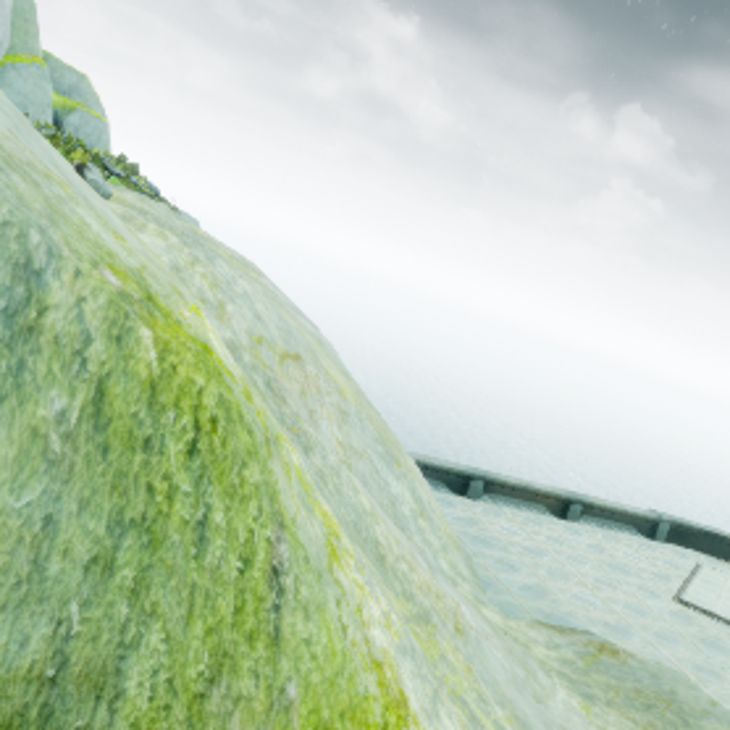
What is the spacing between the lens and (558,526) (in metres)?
25.3

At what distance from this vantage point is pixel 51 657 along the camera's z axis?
12.8 ft

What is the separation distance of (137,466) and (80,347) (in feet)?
2.01

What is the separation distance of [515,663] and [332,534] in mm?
6446

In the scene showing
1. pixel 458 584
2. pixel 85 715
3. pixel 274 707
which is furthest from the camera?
pixel 458 584

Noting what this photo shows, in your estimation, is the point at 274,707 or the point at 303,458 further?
the point at 303,458

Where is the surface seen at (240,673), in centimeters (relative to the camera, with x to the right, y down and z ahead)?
(-66, 169, 446)

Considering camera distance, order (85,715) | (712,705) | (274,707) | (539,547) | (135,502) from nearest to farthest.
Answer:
(85,715), (135,502), (274,707), (712,705), (539,547)

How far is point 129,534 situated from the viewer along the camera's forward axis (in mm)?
4201

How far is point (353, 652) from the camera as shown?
523 centimetres

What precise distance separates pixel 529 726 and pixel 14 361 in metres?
7.68

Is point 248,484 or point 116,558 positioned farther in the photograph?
point 248,484

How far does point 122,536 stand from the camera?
13.7ft

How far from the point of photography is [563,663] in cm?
1394

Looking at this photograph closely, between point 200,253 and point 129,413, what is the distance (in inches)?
430

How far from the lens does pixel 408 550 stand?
393 inches

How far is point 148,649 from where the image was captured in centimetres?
410

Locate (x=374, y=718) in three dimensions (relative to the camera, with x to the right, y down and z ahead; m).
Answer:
(0.06, 2.30, 5.17)

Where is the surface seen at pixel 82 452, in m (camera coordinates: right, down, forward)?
(-1.31, 0.46, 4.19)

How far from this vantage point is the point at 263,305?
1562 centimetres

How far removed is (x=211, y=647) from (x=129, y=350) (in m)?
1.56

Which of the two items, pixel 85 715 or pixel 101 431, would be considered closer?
pixel 85 715

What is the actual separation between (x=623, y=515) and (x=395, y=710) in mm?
23306
